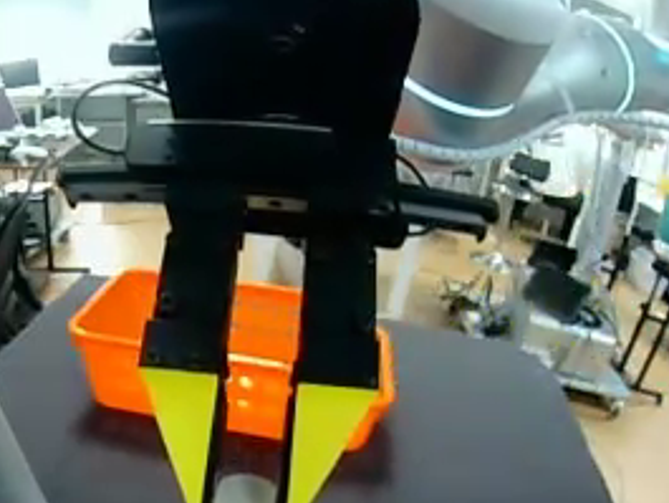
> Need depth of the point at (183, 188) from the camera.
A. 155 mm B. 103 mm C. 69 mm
A.
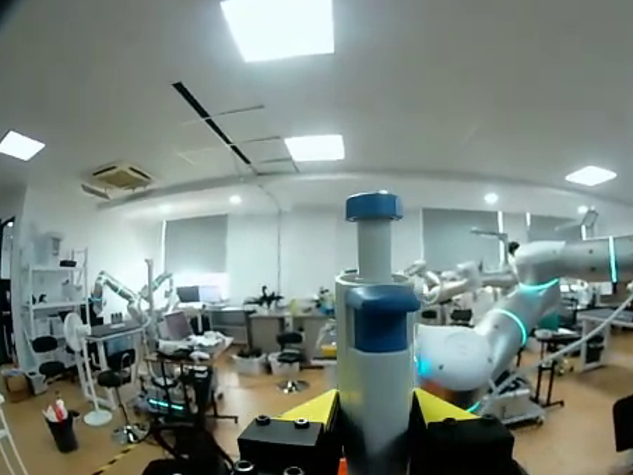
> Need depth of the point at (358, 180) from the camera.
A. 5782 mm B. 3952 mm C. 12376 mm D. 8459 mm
B.
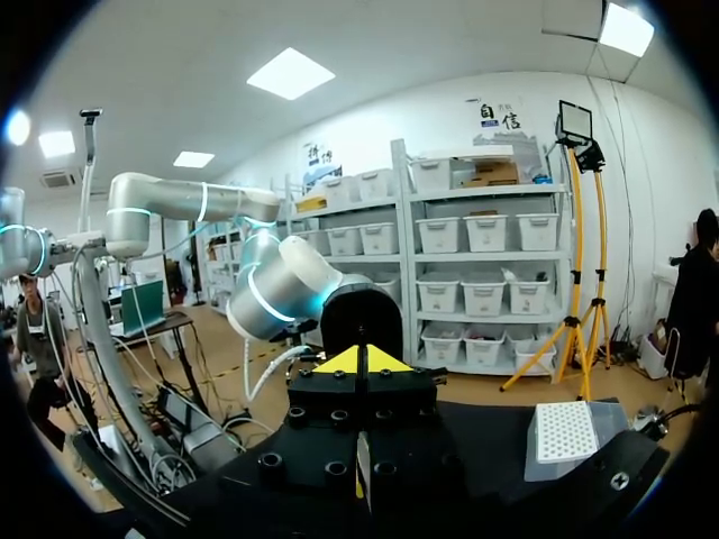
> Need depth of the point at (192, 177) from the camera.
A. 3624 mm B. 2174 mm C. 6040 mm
A.
